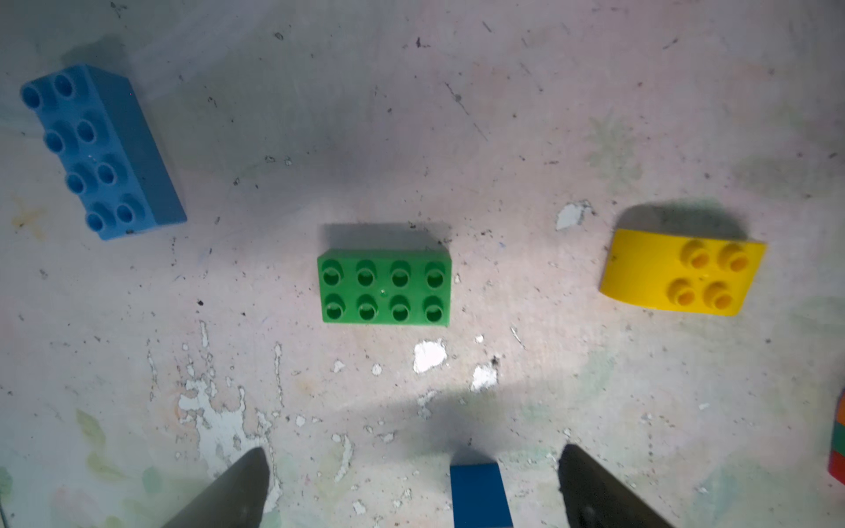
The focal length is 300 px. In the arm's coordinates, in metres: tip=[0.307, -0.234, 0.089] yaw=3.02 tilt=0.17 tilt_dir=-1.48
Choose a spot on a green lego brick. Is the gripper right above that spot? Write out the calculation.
Green lego brick: at (380, 287)
Going straight down, the gripper lands at: (418, 333)
Error right in the picture: about -0.019 m
Error up in the picture: about 0.032 m
Picture right, in the arm's axes = (cos(yaw), sin(yaw)) = (cos(3.02), sin(3.02)) = (-0.993, 0.121)
Picture up, in the arm's axes = (-sin(yaw), cos(yaw)) = (-0.121, -0.993)
Move = error right * picture right + error up * picture up = -0.019 * (-0.993, 0.121) + 0.032 * (-0.121, -0.993) = (0.015, -0.034) m
New position = tip + move = (0.307, -0.234) + (0.015, -0.034) = (0.322, -0.268) m
Length of the move = sqrt(0.015^2 + (-0.034)^2) = 0.037 m
Lined up (within 0.02 m)? 0.037 >= 0.02, so no
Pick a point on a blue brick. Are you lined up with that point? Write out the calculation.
Blue brick: at (83, 101)
Going straight down, the gripper lands at: (418, 333)
Error right in the picture: about -0.142 m
Error up in the picture: about 0.109 m
Picture right, in the arm's axes = (cos(yaw), sin(yaw)) = (cos(3.02), sin(3.02)) = (-0.993, 0.121)
Picture up, in the arm's axes = (-sin(yaw), cos(yaw)) = (-0.121, -0.993)
Move = error right * picture right + error up * picture up = -0.142 * (-0.993, 0.121) + 0.109 * (-0.121, -0.993) = (0.128, -0.125) m
New position = tip + move = (0.307, -0.234) + (0.128, -0.125) = (0.435, -0.359) m
Length of the move = sqrt(0.128^2 + (-0.125)^2) = 0.179 m
Lined up (within 0.02 m)? 0.179 >= 0.02, so no
